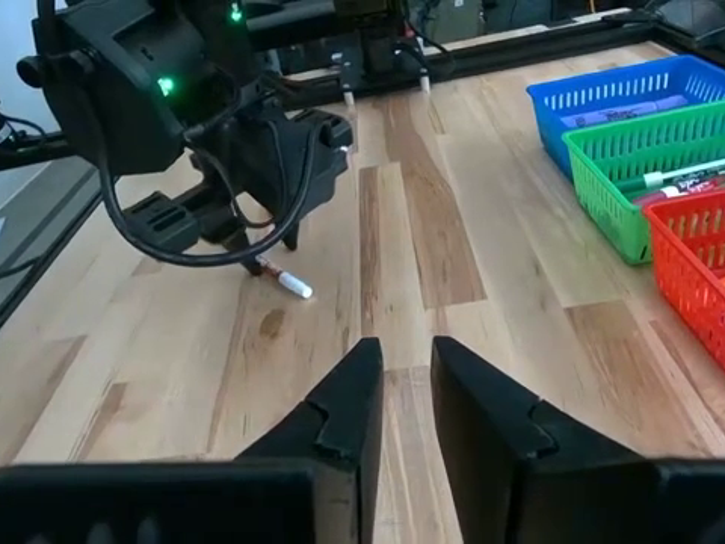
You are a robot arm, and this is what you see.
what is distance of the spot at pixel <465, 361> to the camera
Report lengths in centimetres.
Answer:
9.1cm.
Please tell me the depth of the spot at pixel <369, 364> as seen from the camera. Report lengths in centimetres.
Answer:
9.0cm.
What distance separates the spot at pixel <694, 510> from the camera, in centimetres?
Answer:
3.6cm.
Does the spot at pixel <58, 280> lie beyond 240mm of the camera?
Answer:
Yes.
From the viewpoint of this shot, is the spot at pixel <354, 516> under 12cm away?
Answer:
Yes.
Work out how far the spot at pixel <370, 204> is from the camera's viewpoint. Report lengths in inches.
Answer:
18.2in.
